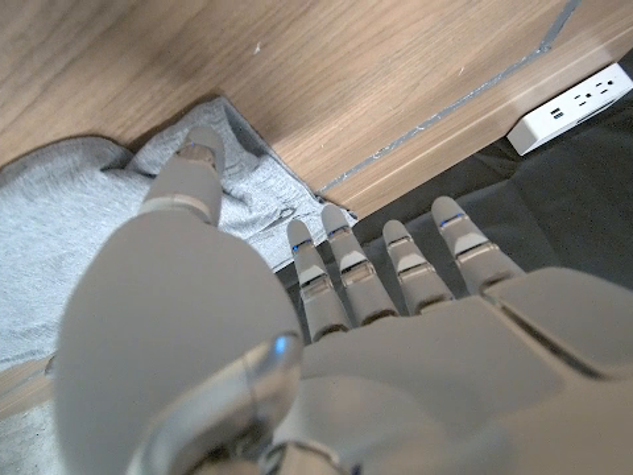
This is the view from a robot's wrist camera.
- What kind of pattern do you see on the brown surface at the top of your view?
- It has a wood-grain pattern of fine streaks.
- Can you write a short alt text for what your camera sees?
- A grey robotic hand reaches over a wood-grain surface with grey fabric, dark fabric and a white power outlet strip nearby.
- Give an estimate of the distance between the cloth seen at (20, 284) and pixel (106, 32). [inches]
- 8.4 in
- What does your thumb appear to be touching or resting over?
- Grey fabric
